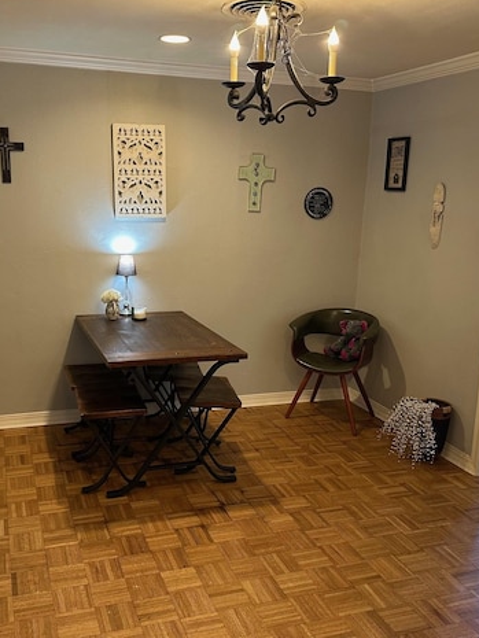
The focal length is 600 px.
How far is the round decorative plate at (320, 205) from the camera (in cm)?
444.9
